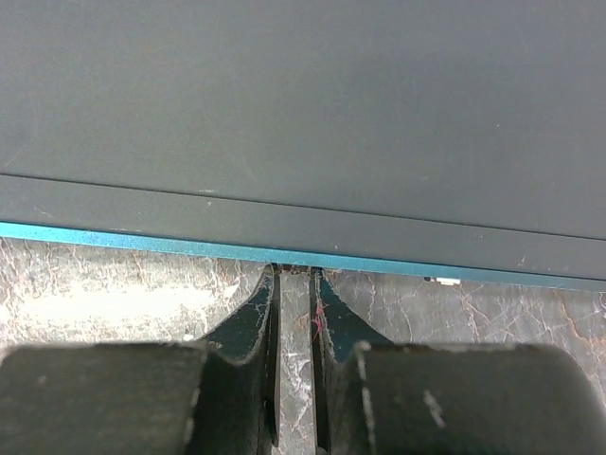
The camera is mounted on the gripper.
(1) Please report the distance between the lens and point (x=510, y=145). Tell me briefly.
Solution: I'd estimate 14.5 centimeters.
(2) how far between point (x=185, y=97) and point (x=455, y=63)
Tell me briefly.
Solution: ~10.2 centimeters
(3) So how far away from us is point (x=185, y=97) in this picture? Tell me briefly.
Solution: It's 12.7 centimeters away.
